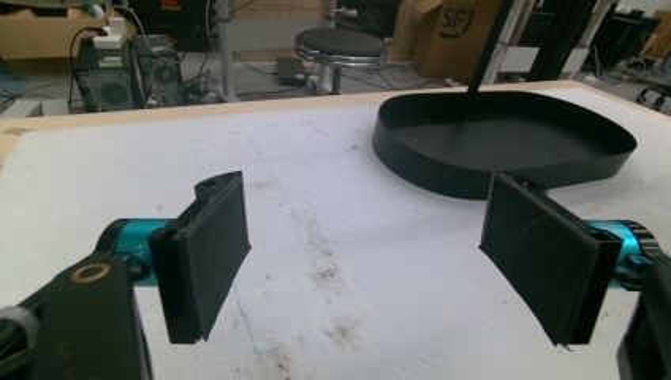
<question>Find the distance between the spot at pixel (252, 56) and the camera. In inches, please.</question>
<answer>93.9 inches</answer>
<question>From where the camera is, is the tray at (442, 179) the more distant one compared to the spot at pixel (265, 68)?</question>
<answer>no</answer>
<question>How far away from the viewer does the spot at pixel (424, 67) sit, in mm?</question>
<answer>2653 millimetres</answer>
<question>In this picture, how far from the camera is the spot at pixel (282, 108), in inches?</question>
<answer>15.5 inches</answer>
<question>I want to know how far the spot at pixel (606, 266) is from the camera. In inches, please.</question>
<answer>2.7 inches</answer>
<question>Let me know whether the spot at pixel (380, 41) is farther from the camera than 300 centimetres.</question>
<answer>no</answer>
